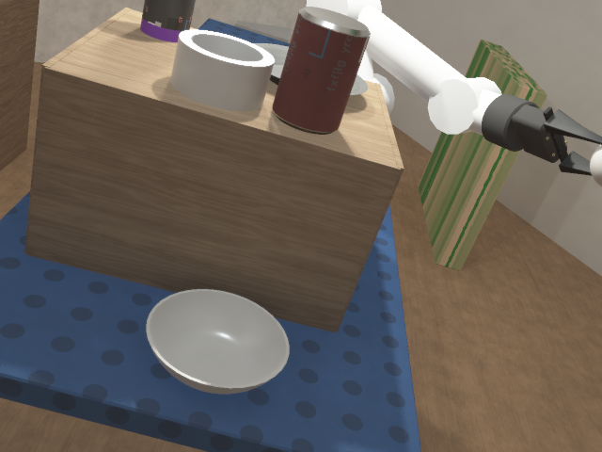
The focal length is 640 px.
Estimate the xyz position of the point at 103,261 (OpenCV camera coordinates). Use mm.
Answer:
(-216, 39, 698)

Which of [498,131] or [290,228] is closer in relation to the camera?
[290,228]

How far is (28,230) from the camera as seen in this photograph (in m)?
0.685

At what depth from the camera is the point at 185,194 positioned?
2.150ft

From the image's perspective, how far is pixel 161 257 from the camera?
27.30 inches

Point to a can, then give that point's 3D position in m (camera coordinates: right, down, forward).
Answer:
[320,70], at (0.019, -0.150, 0.613)

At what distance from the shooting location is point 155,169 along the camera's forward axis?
0.642m

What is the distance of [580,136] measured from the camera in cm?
79.6

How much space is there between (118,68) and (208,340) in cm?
29.4

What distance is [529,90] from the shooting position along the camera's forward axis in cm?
215.7

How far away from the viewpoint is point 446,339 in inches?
81.98

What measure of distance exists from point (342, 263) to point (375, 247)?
26.1cm

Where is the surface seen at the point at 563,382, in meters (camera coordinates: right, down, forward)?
(0.854, 0.509, 2.065)

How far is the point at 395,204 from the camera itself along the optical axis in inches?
113.45

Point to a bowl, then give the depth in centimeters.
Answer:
(216, 341), 66.0 centimeters

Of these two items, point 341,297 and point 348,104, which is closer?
point 341,297

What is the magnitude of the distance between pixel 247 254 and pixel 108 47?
0.897 ft

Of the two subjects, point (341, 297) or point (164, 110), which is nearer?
point (164, 110)

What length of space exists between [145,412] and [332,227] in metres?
0.260
